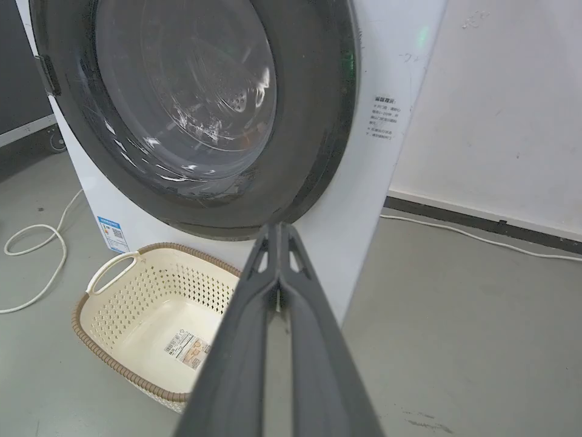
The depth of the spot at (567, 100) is 71 centimeters.
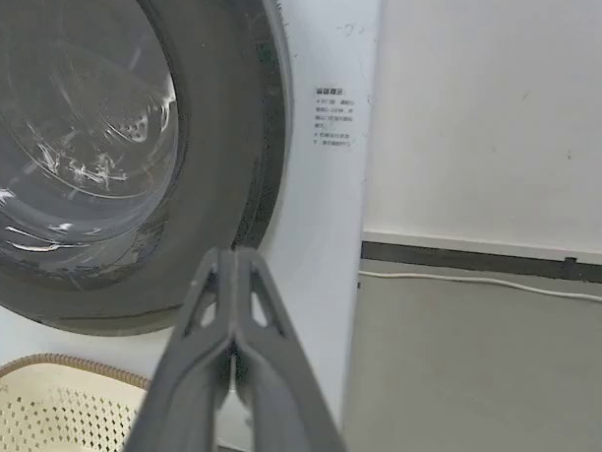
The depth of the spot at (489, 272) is 104 centimeters.
